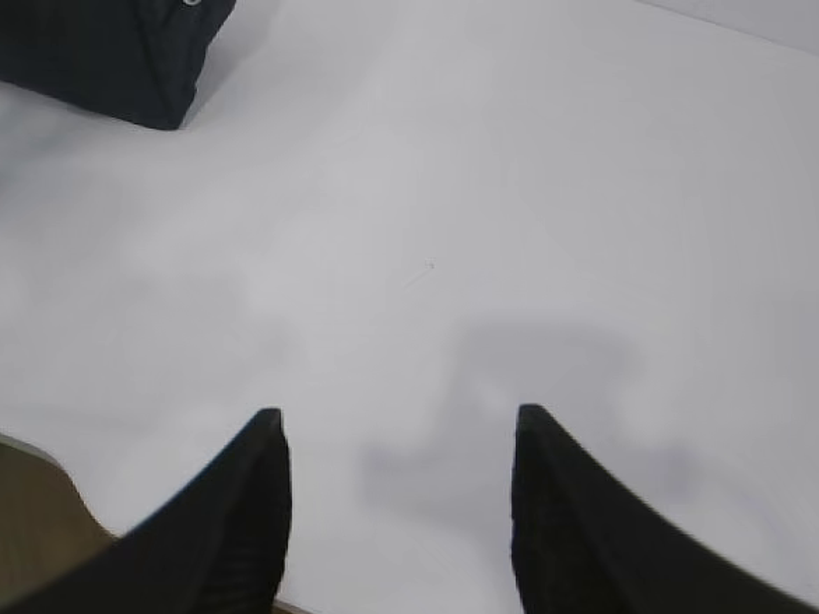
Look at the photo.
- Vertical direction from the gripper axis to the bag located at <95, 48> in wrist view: Up
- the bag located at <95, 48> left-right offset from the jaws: 0.176 meters left
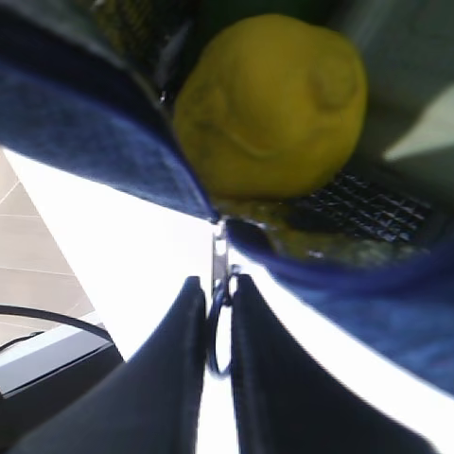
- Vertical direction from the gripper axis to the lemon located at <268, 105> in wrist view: Up
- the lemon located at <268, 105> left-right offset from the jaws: 0.015 meters right
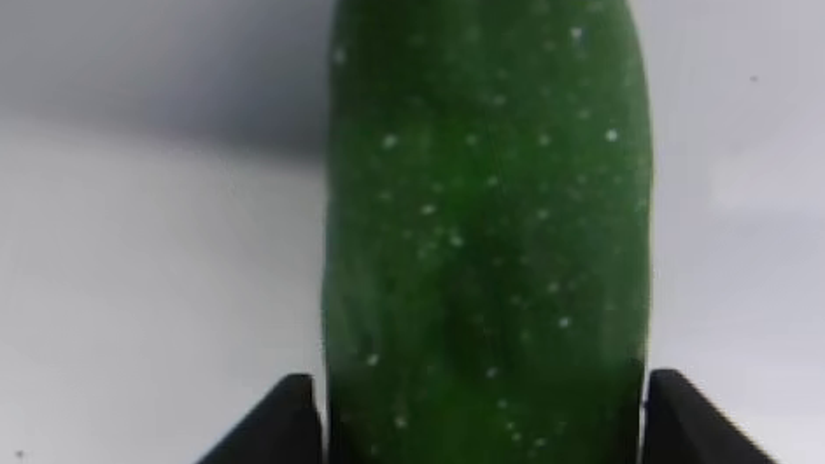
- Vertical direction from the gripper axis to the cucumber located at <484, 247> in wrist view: Up
